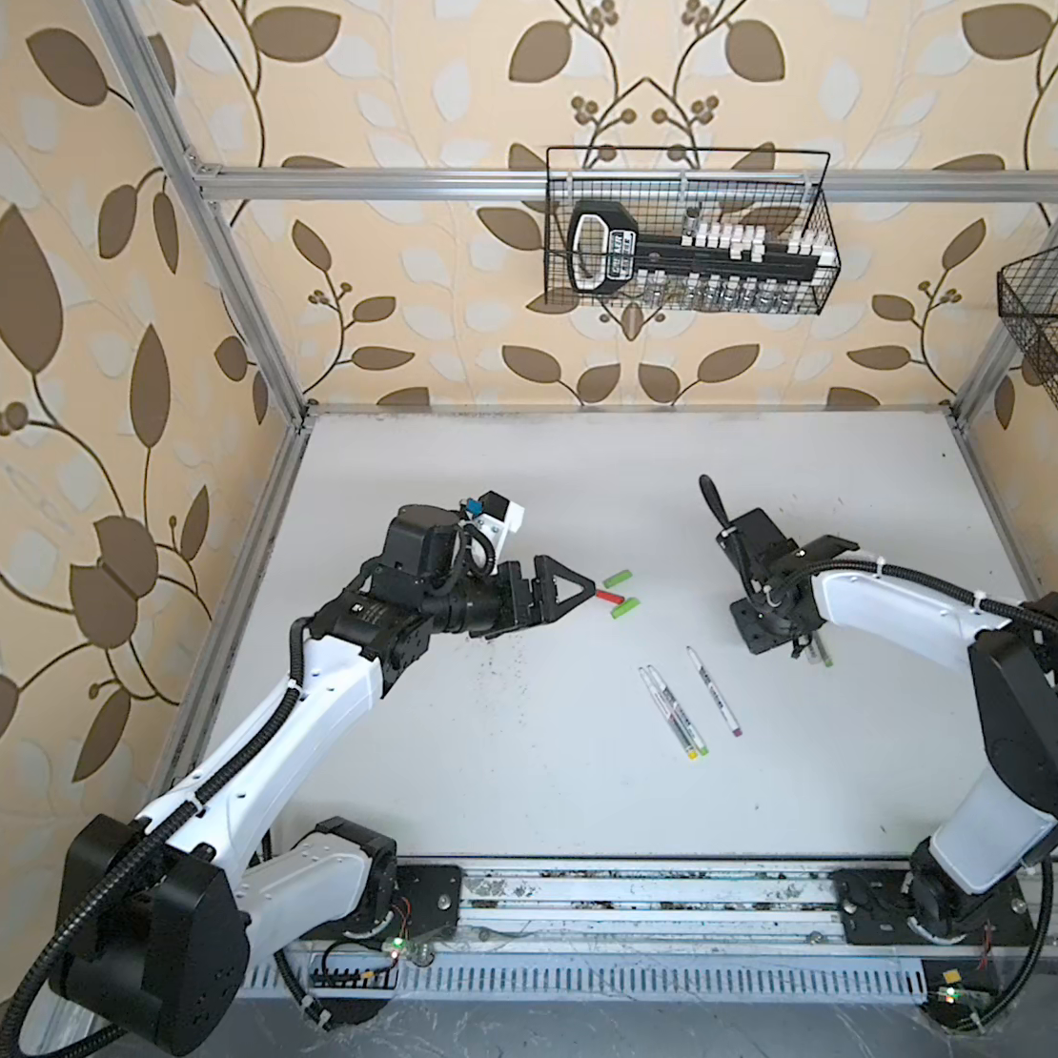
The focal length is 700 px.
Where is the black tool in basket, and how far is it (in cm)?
(609, 251), 86.0 cm
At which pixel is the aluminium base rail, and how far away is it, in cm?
(517, 931), 74.0 cm
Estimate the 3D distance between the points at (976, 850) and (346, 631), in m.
0.564
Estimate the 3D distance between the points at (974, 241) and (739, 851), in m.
0.888
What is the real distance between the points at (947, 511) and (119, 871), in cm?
110.7
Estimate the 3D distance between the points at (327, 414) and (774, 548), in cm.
87.7
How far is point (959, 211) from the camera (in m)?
0.985
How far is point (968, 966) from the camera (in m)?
0.716
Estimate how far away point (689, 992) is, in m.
0.705
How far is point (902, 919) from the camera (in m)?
0.735
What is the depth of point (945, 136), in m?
0.904
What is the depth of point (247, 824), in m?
0.443
